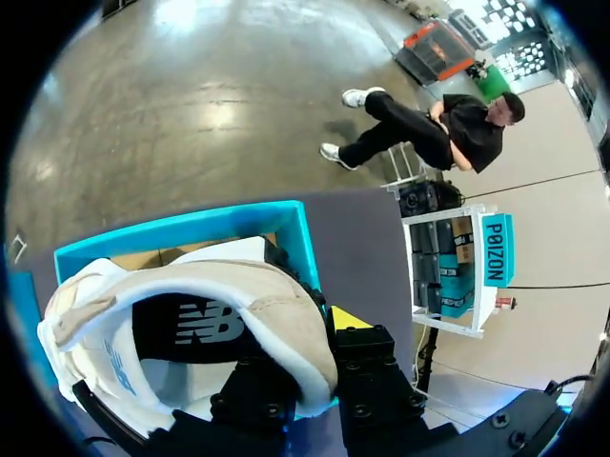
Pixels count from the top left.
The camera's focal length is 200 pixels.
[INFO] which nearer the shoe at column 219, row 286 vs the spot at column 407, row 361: the shoe at column 219, row 286
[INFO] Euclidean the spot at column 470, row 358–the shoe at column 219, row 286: 201 centimetres
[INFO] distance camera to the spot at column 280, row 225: 28 centimetres
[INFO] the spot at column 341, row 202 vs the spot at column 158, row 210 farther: the spot at column 158, row 210
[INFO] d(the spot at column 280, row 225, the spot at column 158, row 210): 103 centimetres
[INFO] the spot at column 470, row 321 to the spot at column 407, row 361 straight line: 94 centimetres
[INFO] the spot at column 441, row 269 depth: 114 centimetres
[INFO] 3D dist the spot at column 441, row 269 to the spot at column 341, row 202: 111 centimetres
